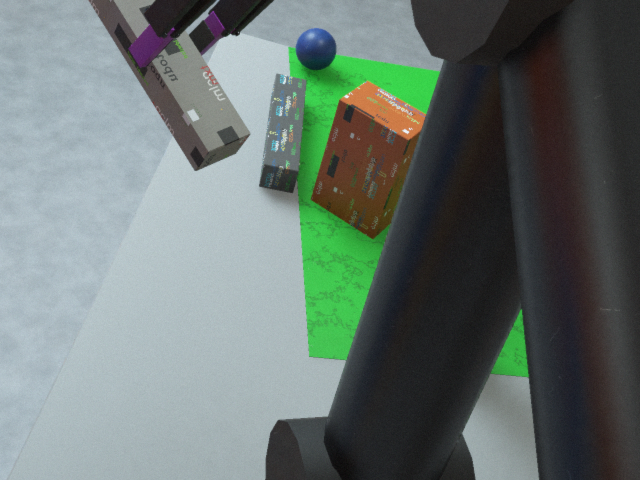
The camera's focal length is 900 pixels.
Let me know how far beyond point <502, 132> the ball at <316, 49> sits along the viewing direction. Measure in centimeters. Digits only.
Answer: 87.0
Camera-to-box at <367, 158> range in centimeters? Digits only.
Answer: 101.8
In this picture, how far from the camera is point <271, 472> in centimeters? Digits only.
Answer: 64.1
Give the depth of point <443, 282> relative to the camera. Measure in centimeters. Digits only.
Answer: 45.4
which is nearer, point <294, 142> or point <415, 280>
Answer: point <415, 280>
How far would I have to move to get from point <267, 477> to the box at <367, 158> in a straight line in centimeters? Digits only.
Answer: 46.0
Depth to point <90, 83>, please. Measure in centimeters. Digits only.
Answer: 268.7
